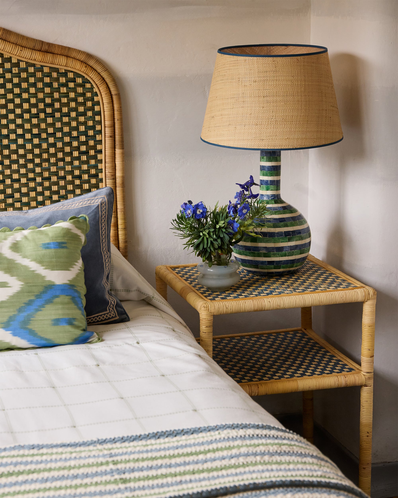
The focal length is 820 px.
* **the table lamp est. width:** 0.36 meters
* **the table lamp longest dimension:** 0.59 meters
